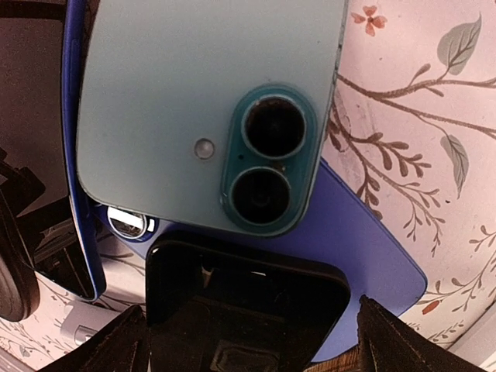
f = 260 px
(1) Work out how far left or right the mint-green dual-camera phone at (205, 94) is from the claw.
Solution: That's 0.012 metres left.
